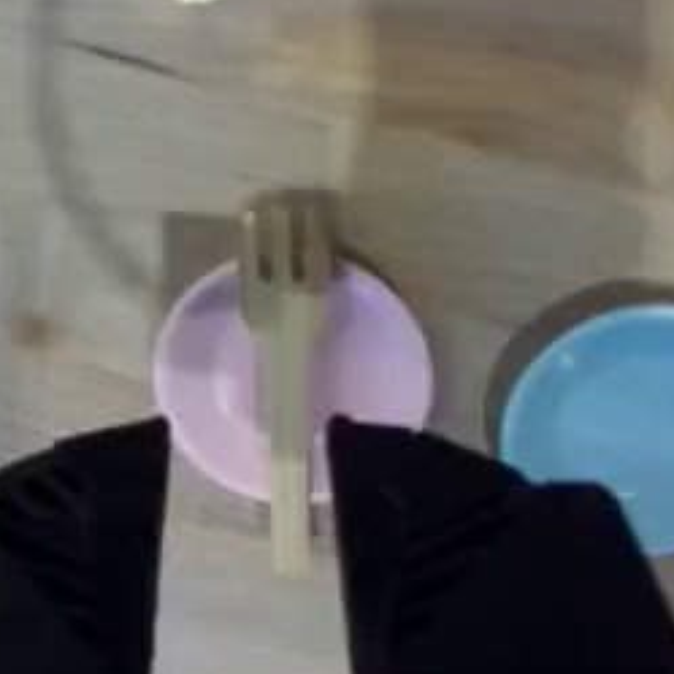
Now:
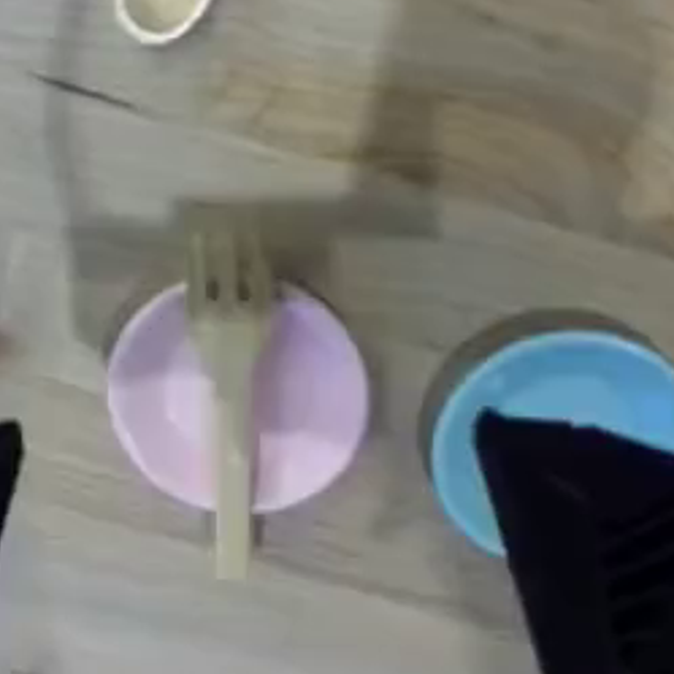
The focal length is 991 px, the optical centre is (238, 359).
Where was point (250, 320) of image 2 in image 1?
[306, 300]
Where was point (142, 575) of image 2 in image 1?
[191, 567]
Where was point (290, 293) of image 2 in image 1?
[348, 270]
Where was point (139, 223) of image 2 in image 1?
[182, 198]
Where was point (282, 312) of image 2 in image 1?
[340, 291]
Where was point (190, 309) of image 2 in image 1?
[242, 290]
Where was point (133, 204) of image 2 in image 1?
[176, 178]
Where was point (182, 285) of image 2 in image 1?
[232, 264]
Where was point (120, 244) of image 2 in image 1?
[162, 221]
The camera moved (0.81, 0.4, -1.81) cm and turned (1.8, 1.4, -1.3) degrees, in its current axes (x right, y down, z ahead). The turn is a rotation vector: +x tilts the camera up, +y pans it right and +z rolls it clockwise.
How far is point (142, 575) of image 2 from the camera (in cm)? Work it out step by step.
In image 1: (191, 567)
Lens distortion: small
Without the rotation = (191, 567) rotated by (-1.8, -1.4, 1.3) degrees = (161, 599)
Shift in y = 599 - 575 = 24 px
Pixels from centre = 599 - 359 = 240 px
Depth = (focal length * move down - pixels from centre * move ahead) / shift = (991 * 0.4 - 240 * (-1.81)) / 24 = (396.4 - (-434.4)) / 24 = 830.8 / 24 = 34.6 cm
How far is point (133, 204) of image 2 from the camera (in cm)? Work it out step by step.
In image 1: (176, 178)
Lens distortion: small
Without the rotation = (176, 178) rotated by (-1.8, -1.4, 1.3) degrees = (156, 208)
Shift in x = 156 - 133 = 23 px
Pixels from centre = 156 - 238 = -82 px
Depth = (focal length * move right - pixels from centre * move ahead) / shift = (991 * 0.81 - (-82) * (-1.81)) / 23 = (802.71 - 148.42) / 23 = 654.29 / 23 = 28.4 cm
